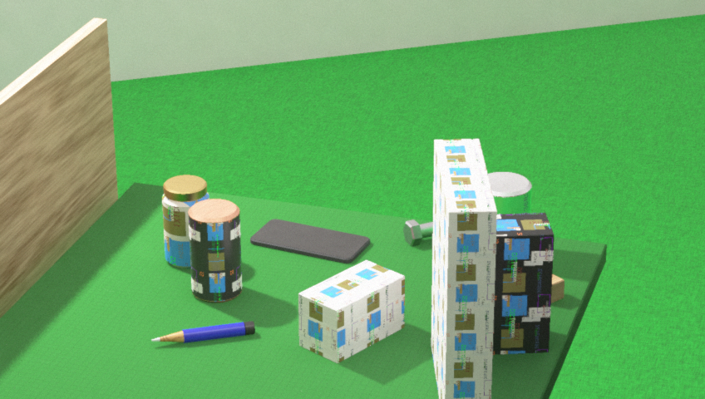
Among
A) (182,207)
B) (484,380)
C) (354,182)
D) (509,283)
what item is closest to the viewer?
(484,380)

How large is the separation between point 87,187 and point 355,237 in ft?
1.329

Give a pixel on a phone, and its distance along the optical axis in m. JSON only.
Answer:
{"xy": [310, 241], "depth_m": 2.607}

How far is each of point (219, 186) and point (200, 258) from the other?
1873 millimetres

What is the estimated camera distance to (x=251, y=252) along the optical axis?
2.596 metres

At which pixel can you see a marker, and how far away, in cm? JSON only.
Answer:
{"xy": [210, 332], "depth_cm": 236.7}

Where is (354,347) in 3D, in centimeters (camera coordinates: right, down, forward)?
(0.3, 18.3, 233.8)

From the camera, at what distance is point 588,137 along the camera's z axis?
4549 mm

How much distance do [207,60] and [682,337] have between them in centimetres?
174.8

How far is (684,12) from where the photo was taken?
17.435 feet

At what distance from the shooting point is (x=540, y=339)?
91.95 inches

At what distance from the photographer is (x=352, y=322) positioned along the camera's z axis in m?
2.320

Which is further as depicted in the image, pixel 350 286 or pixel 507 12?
pixel 507 12

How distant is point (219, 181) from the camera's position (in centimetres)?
432.9

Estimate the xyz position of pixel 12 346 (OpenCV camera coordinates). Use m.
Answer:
(-0.423, 0.183, 2.364)

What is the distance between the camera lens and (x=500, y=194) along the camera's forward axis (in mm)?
2507

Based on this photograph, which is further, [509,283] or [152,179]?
[152,179]

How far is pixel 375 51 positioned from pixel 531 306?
281.7 cm

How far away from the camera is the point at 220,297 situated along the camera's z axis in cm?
245.7
